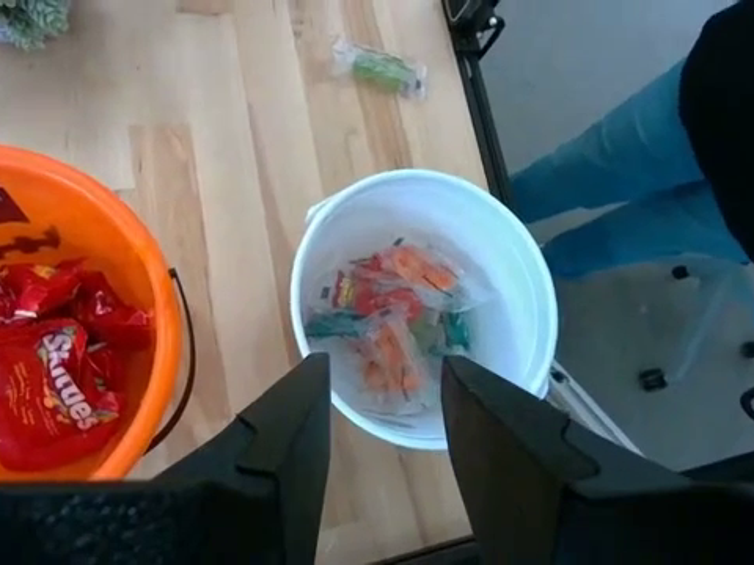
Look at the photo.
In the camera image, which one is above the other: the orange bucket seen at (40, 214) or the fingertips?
The orange bucket seen at (40, 214)

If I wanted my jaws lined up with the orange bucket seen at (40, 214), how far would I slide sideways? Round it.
0.16 metres left

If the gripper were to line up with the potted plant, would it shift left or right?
Left

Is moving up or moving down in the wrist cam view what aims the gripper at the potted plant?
Up

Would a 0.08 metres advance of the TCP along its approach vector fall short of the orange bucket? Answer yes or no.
Yes

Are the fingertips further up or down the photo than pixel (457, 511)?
Up

